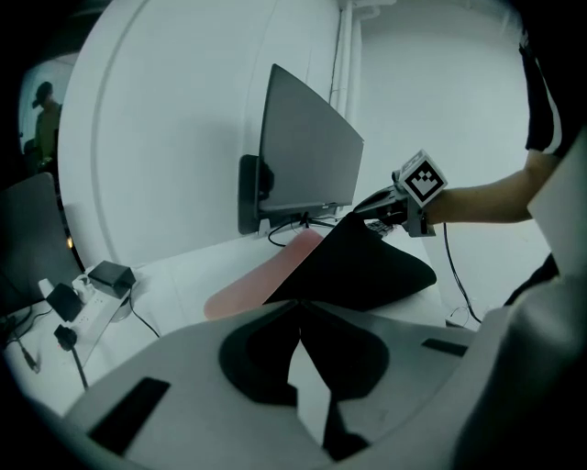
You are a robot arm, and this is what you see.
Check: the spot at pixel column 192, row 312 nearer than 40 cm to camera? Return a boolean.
true

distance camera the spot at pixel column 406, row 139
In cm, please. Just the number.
68.9

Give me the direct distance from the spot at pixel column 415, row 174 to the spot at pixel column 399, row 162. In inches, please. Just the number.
35.4

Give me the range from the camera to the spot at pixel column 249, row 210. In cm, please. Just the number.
40.3

